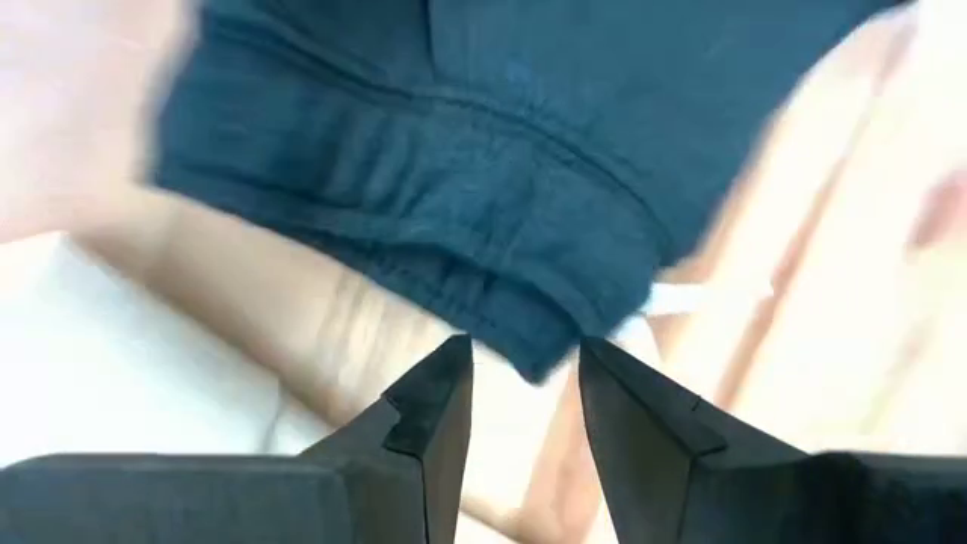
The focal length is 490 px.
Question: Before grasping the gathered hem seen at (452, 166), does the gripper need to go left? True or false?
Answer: true

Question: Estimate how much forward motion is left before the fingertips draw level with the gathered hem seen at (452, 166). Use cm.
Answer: 5.6

